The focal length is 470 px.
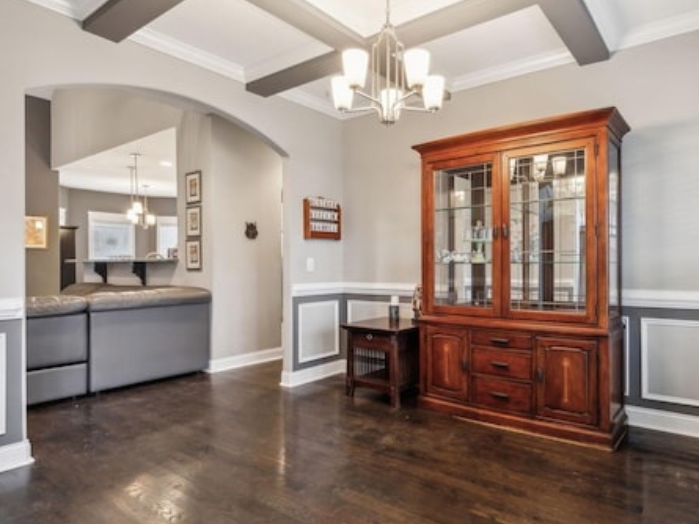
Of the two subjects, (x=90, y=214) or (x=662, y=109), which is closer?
(x=662, y=109)

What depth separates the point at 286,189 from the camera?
14.7 feet

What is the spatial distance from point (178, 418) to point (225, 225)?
2.36 meters

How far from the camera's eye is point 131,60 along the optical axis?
3392mm

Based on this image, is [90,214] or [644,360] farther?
[90,214]

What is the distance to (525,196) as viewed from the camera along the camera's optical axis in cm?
315

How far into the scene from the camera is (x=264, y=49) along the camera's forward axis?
3601mm

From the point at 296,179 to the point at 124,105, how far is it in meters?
3.17

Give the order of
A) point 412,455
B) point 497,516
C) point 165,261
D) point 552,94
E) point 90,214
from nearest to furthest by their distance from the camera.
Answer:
point 497,516
point 412,455
point 552,94
point 165,261
point 90,214

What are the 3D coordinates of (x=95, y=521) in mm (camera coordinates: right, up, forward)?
(-1114, -1156, 2151)

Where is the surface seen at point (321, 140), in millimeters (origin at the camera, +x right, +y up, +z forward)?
(-257, 1209, 4751)

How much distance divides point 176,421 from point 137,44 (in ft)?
8.71

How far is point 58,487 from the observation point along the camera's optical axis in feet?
8.28

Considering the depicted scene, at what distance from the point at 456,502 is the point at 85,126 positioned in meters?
6.82

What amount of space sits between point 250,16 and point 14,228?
191 centimetres

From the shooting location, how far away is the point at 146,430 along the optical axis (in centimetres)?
332

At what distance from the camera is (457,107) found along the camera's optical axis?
4035 millimetres

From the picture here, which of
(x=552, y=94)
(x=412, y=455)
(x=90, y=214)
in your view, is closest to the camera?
(x=412, y=455)

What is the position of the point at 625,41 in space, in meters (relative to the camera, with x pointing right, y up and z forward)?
(1.93, 1.53, 3.10)

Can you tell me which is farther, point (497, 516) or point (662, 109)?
point (662, 109)

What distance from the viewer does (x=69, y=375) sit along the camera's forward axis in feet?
13.4

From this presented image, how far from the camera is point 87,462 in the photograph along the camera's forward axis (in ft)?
9.26

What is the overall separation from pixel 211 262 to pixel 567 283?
3.68 metres
